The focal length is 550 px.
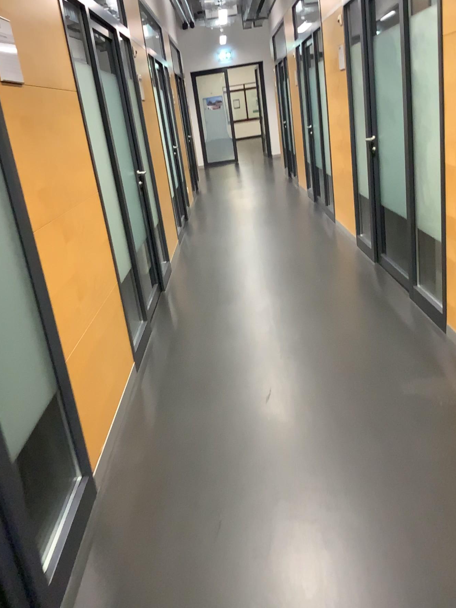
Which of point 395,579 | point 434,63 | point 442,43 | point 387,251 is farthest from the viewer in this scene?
point 387,251

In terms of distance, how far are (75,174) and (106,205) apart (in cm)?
58

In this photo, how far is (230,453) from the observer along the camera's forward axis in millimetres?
2382

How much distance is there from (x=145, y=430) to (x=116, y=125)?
6.27ft

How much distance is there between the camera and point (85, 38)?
9.64ft

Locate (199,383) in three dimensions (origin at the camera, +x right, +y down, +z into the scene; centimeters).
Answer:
(-16, 44, 303)

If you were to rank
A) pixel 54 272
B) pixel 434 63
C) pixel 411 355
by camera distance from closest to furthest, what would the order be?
1. pixel 54 272
2. pixel 434 63
3. pixel 411 355

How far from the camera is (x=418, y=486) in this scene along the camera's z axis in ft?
6.66

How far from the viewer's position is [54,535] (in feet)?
6.04

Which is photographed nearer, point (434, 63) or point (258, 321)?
point (434, 63)

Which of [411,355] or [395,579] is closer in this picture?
[395,579]

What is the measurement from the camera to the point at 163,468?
7.68 feet

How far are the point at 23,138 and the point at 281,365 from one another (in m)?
1.84

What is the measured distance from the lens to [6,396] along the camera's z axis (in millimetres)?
1568

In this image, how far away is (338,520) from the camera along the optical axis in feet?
6.31

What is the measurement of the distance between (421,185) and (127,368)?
2019 millimetres

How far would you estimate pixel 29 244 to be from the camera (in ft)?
5.95

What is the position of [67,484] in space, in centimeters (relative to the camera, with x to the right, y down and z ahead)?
(-62, 69, 212)

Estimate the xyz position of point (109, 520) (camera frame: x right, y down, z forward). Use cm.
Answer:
(-45, 81, 207)

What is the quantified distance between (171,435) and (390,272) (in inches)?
99.1

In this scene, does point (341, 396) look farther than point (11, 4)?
Yes

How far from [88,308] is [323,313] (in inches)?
72.8

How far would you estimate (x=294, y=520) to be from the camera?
6.40 ft
